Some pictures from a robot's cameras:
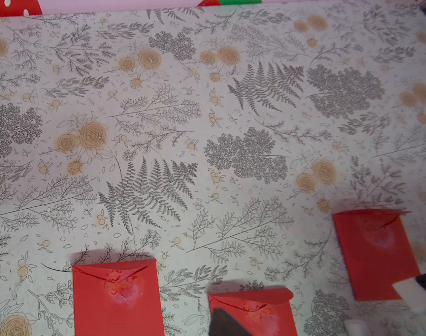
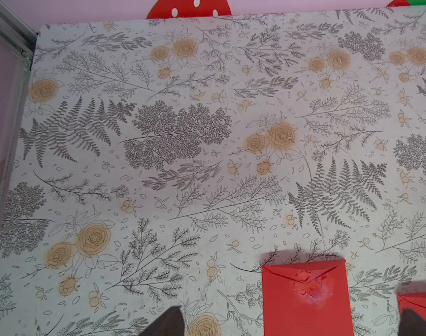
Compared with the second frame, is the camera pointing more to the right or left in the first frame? Right
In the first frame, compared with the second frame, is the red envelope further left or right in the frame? Left
